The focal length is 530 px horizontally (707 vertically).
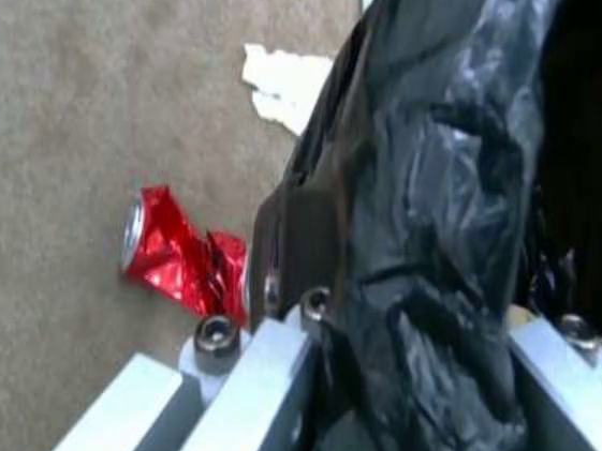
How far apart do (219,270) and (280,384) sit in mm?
391

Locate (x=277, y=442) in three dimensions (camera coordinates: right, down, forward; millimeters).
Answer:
(-3, 23, 77)

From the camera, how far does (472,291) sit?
70mm

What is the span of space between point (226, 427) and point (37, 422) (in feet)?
1.347

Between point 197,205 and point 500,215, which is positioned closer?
point 500,215

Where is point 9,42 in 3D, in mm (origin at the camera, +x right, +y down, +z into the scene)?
(-266, -126, 476)

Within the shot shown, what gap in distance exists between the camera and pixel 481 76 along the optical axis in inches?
2.84

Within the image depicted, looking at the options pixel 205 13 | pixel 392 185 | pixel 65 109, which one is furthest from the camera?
pixel 205 13

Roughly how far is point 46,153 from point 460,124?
1.538 ft

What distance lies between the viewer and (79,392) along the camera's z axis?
437mm

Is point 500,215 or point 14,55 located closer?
point 500,215

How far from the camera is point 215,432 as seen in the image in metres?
0.073

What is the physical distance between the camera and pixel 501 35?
0.241 ft

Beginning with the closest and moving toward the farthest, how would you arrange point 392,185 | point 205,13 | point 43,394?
point 392,185
point 43,394
point 205,13

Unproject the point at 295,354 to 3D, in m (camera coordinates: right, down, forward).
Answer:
(-0.001, 0.015, 0.085)

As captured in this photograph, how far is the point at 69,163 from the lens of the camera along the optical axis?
18.63 inches

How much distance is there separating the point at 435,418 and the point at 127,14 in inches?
20.68

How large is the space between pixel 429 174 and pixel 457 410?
23mm

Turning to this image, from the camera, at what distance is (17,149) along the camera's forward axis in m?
0.460

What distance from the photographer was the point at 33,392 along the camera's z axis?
1.395ft

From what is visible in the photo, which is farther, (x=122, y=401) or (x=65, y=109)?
(x=65, y=109)

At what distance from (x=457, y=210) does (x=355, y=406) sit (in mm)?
25

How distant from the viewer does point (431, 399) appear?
0.069 metres
